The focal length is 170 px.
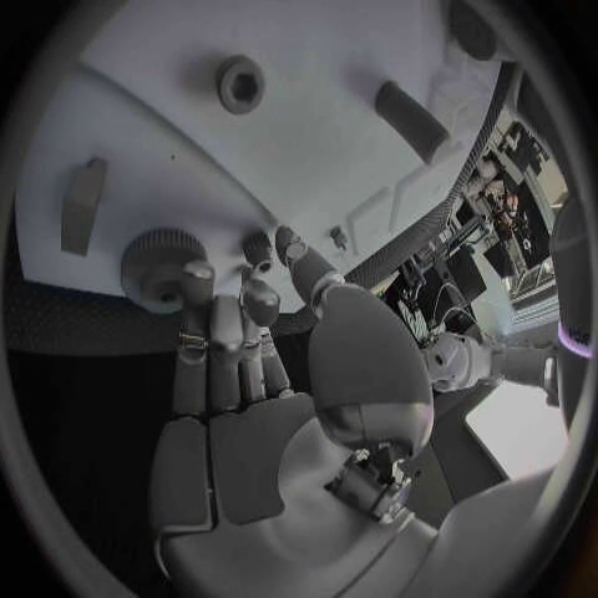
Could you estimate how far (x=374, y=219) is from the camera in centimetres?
17.1

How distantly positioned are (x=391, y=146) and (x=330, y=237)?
94 mm

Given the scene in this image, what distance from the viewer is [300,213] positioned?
0.387ft

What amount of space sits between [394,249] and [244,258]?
364mm

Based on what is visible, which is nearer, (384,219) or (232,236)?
(232,236)

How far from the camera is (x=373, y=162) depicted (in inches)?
3.94

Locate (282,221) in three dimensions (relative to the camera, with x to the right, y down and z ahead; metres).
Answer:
(-0.008, -0.042, 0.108)

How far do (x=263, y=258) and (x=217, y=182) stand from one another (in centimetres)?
5.4

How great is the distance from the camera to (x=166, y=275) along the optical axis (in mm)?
78

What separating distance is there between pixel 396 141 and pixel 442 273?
130.6 cm

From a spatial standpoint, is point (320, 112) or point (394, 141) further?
point (394, 141)

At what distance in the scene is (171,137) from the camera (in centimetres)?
4.4

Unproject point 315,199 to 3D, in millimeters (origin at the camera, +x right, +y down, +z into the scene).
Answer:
(16, -56, 112)

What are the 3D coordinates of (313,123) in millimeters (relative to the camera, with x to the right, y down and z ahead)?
(9, -63, 61)

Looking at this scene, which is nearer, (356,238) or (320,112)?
(320,112)

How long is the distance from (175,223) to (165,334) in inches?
5.65

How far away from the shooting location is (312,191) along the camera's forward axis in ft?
0.34

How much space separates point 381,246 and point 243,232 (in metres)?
0.26

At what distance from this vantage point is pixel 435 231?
1.384 feet

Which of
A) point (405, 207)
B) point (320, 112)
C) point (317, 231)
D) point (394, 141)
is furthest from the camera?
point (405, 207)

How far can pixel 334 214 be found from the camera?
5.58 inches

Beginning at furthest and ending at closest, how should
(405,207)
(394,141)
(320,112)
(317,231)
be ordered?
1. (405,207)
2. (317,231)
3. (394,141)
4. (320,112)

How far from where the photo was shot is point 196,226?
0.09m
